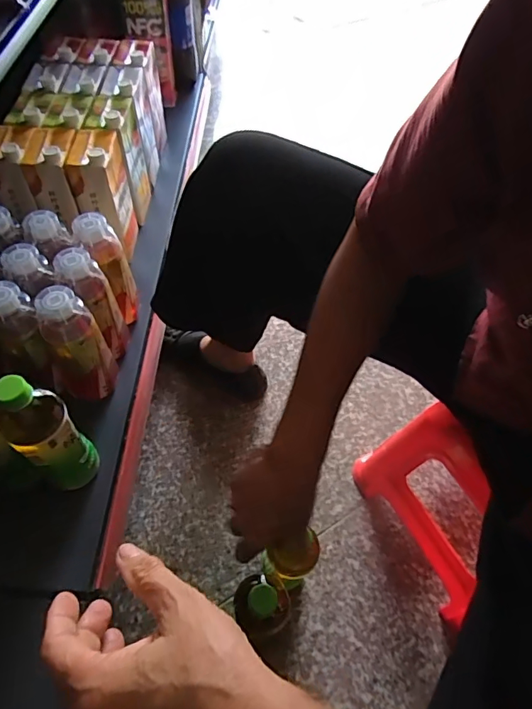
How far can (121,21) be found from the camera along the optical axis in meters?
1.084

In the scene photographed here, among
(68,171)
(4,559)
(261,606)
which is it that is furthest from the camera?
(68,171)

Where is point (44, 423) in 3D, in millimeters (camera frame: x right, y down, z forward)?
(-240, 75, 499)

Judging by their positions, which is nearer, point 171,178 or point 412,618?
point 412,618

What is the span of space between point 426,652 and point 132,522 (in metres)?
0.482

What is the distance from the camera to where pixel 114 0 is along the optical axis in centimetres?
103.8

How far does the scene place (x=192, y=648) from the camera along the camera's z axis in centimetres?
20.8

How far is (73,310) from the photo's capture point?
0.575 m

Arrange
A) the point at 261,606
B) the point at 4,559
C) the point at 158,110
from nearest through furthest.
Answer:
the point at 261,606, the point at 4,559, the point at 158,110

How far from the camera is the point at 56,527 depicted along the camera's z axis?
0.673 metres

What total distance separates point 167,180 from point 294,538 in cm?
84.1

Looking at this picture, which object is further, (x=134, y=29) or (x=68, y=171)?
(x=134, y=29)

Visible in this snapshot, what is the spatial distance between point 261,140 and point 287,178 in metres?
0.052

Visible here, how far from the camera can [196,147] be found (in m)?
1.124

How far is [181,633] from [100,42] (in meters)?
1.044

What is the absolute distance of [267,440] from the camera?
2.707 ft

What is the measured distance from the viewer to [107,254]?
65.6cm

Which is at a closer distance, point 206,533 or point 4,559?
point 4,559

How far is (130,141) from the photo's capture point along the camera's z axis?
81.3 cm

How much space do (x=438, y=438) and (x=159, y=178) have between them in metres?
0.794

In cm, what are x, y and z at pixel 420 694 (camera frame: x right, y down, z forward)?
(21.3, 46.9, 63.5)

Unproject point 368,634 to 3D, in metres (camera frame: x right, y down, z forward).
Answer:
(0.149, 0.407, 0.669)

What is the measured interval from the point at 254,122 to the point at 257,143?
91.39 inches
